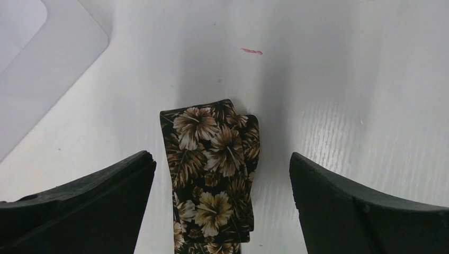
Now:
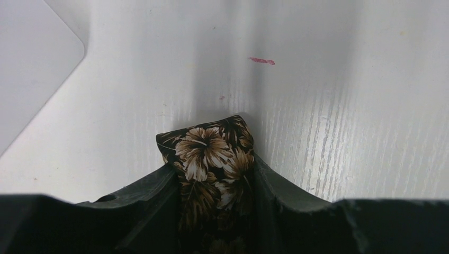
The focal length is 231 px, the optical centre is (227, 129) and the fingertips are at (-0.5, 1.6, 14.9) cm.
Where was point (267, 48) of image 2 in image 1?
[257, 40]
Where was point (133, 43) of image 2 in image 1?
[148, 36]
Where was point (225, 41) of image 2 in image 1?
[223, 33]
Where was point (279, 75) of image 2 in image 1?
[266, 63]
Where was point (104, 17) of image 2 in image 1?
[125, 15]
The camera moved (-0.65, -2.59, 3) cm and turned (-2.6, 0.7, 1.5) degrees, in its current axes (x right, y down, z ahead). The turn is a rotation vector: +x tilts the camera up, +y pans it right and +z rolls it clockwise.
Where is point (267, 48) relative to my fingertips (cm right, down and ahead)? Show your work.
In image 1: (257, 40)
Lens distortion: small
With the camera's turn undone = (257, 40) rotated by (2.6, -0.7, -1.5) degrees = (252, 27)
Disparity in y = 27 - 48 = -21 px
Pixels from centre = 27 - 129 = -102 px
Depth = (focal length * move down - pixels from centre * move ahead) / disparity = (231 * (-2.59) - (-102) * 3) / (-21) = (-598.29 - (-306)) / (-21) = -292.29 / (-21) = 13.9 cm
Right of the camera = (x - centre x) * depth / focal length = (267 - 227) * 13.9 / 231 = 2.4 cm
Down from the camera = (y - centre y) * depth / focal length = (48 - 129) * 13.9 / 231 = -4.9 cm
Offset = (right, down, depth) - fingertips = (2.4, -4.9, 13.9) - (-0.5, 1.6, 14.9) = (2.9, -6.5, -1.0) cm
If I closed now, would that point be between the fingertips? no
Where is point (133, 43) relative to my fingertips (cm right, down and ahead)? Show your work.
In image 1: (148, 36)
Lens distortion: small
With the camera's turn undone = (148, 36) rotated by (2.6, -0.7, -1.5) degrees = (141, 25)
Disparity in y = 25 - 43 = -18 px
Pixels from centre = 25 - 129 = -104 px
Depth = (focal length * move down - pixels from centre * move ahead) / disparity = (231 * (-2.59) - (-104) * 3) / (-18) = (-598.29 - (-312)) / (-18) = -286.29 / (-18) = 15.9 cm
Right of the camera = (x - centre x) * depth / focal length = (133 - 227) * 15.9 / 231 = -6.5 cm
Down from the camera = (y - centre y) * depth / focal length = (43 - 129) * 15.9 / 231 = -5.9 cm
Offset = (right, down, depth) - fingertips = (-6.5, -5.9, 15.9) - (-0.5, 1.6, 14.9) = (-6.0, -7.5, 1.0) cm
If I closed now, would that point be between the fingertips? no
